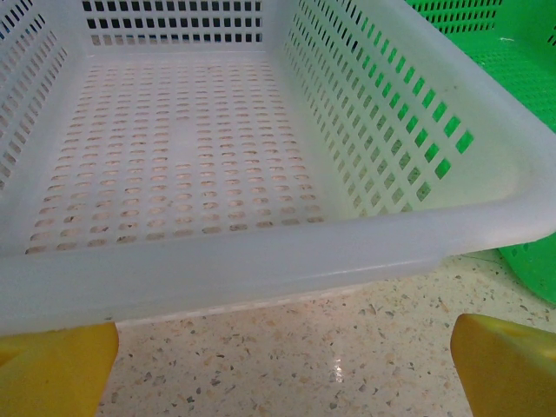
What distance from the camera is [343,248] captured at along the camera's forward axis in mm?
75

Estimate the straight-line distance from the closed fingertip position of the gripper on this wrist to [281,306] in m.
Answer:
0.09

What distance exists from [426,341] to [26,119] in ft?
0.93

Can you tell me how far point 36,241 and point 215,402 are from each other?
0.13m

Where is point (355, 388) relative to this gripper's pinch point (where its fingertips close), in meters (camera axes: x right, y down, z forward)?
(0.034, 0.048, 0.059)

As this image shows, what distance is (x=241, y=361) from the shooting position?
15.7cm

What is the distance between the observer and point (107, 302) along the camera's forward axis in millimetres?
67

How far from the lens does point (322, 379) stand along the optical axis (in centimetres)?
15.4

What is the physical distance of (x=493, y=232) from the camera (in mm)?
83

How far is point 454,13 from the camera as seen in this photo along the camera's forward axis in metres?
0.36

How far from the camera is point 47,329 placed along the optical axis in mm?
67

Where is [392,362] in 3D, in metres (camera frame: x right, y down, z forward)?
(0.055, 0.074, 0.161)

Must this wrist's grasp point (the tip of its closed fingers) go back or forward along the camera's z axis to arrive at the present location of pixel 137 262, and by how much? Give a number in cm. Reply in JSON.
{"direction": "back", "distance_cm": 2.4}

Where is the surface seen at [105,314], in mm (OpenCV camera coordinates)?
(-35, 21, 67)

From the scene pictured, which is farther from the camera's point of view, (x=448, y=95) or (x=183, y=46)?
(x=183, y=46)

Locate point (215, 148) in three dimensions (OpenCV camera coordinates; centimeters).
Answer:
(-4.5, -4.4, 24.6)

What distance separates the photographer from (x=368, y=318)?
17.5 centimetres

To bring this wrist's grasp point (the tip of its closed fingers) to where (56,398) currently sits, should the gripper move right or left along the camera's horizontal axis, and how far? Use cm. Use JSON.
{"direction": "left", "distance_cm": 4.9}

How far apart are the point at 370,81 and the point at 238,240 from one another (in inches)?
6.06

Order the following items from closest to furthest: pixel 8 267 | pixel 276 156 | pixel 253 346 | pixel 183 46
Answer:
pixel 8 267, pixel 253 346, pixel 276 156, pixel 183 46

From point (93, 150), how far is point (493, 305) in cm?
27.2

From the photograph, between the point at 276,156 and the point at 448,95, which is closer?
the point at 448,95

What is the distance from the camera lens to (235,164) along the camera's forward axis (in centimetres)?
23.6

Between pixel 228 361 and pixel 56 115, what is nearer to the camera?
pixel 228 361

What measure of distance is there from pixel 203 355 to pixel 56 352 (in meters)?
0.10

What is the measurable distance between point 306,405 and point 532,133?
0.14 m

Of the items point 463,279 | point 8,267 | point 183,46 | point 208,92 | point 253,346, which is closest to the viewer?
point 8,267
